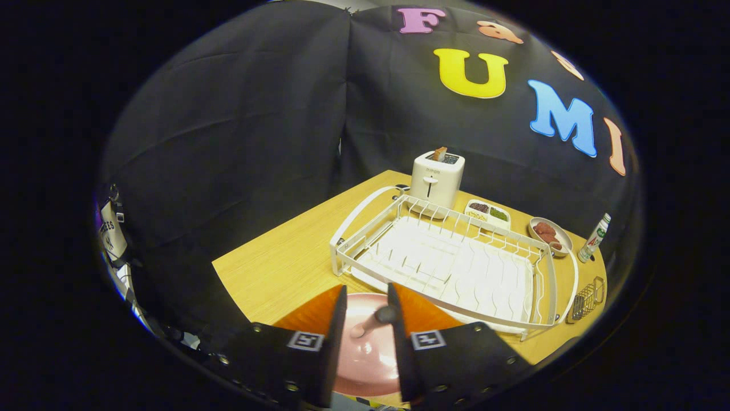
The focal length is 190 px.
measured depth of point (454, 332): 6 centimetres
farther one between the white dish rack at (450, 256) and point (344, 115): point (344, 115)
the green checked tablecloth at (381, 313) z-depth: not in view
point (325, 344) → point (220, 175) length: 74 centimetres
range to the white toaster: 42 centimetres
